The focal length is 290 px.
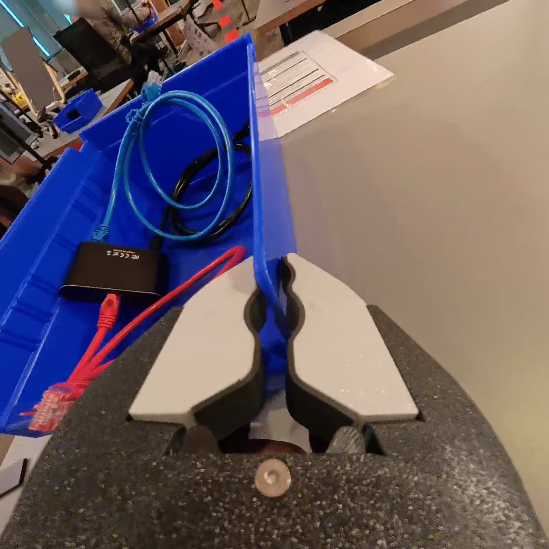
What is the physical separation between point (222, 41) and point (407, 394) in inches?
223.34

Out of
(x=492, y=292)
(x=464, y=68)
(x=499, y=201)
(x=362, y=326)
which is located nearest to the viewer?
(x=362, y=326)

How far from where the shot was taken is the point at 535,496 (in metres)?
0.110

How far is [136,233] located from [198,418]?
298 millimetres

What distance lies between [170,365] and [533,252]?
0.640 feet

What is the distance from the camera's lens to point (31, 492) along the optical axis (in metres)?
0.050

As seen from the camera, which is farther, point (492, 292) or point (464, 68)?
point (464, 68)

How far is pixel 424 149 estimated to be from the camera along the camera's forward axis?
0.242 meters

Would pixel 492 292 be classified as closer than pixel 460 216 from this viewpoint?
Yes

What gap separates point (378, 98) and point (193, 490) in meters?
0.365

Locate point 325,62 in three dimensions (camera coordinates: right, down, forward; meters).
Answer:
(0.070, -0.294, 0.412)

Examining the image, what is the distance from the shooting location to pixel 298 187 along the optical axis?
27.9 centimetres

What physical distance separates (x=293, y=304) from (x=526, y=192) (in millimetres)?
185

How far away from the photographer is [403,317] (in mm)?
171

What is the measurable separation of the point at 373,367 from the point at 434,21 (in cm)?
46.2

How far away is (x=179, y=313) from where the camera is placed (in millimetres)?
91

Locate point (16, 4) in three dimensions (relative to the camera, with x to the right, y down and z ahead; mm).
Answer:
(-4342, -4521, 4987)

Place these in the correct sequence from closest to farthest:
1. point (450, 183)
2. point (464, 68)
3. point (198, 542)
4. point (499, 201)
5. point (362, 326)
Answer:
point (198, 542)
point (362, 326)
point (499, 201)
point (450, 183)
point (464, 68)

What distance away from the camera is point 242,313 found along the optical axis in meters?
0.092

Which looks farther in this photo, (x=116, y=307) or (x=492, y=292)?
(x=116, y=307)

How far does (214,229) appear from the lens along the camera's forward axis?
262 mm

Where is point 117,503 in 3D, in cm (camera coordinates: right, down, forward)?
(-2.5, 3.7, 4.6)

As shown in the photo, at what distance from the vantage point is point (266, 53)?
3304mm
